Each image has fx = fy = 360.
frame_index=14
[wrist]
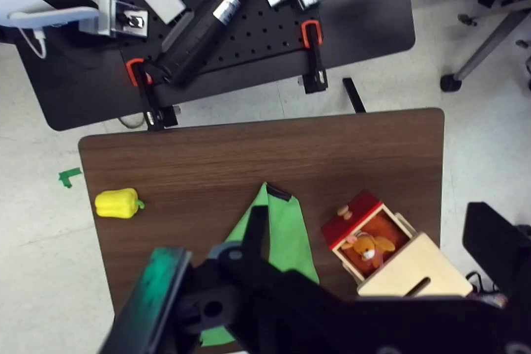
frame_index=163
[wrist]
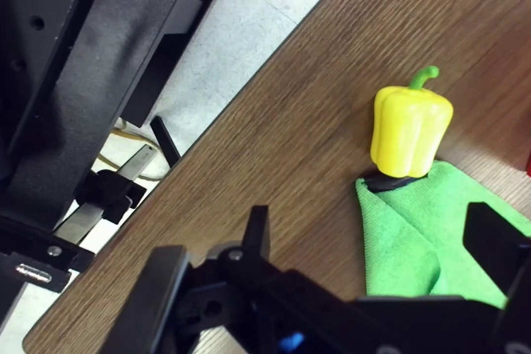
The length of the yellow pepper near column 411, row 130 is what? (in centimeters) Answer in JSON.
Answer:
{"result_cm": 7.0}
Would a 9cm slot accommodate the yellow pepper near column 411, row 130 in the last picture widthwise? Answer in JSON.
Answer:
{"result": true}
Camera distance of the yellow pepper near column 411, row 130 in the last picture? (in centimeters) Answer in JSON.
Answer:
{"result_cm": 23.4}
